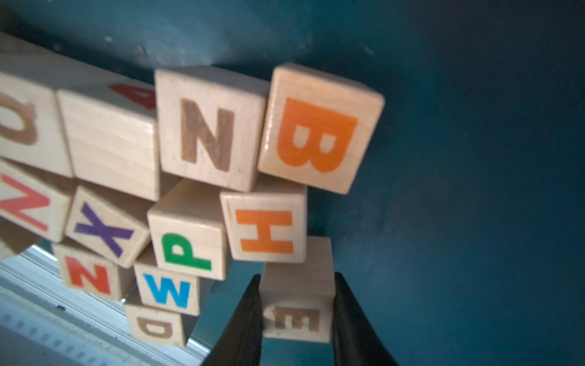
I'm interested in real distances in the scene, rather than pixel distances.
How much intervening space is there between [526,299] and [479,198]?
77mm

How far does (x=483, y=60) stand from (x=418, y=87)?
2.2cm

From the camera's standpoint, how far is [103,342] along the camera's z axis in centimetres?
17.6

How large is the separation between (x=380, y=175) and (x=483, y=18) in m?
0.058

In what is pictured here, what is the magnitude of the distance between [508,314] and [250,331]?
154mm

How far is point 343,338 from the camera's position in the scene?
0.245 feet

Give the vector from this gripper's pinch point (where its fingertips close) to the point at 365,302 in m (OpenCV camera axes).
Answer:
(0.042, 0.023, 0.034)

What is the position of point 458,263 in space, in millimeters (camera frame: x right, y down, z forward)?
(89, 44, 109)

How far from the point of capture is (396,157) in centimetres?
8.8

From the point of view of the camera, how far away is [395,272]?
0.116 meters

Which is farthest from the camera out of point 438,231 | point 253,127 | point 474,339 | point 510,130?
point 474,339

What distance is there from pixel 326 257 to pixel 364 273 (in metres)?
0.040

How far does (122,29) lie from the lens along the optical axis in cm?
7.6

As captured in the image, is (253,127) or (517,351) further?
(517,351)

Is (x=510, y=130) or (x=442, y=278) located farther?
(x=442, y=278)

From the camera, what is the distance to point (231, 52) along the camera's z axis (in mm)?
76

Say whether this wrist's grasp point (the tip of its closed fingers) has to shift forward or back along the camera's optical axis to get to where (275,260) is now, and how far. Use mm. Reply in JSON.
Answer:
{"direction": "back", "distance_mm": 19}

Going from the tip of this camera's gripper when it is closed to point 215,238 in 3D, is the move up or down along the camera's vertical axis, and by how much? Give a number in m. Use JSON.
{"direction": "up", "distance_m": 0.030}

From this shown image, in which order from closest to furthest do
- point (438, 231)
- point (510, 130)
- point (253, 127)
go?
point (253, 127)
point (510, 130)
point (438, 231)

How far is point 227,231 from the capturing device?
0.071m

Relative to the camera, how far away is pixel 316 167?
0.060 metres

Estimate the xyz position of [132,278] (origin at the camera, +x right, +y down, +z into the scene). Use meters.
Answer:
(-0.078, 0.047, 0.101)

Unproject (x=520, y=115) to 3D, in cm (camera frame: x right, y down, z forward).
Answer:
(8.7, -2.1, 7.7)

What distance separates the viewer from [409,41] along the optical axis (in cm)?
7.0

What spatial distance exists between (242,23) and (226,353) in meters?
0.098

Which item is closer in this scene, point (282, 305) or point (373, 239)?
point (282, 305)

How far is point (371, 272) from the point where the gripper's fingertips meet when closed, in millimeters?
47
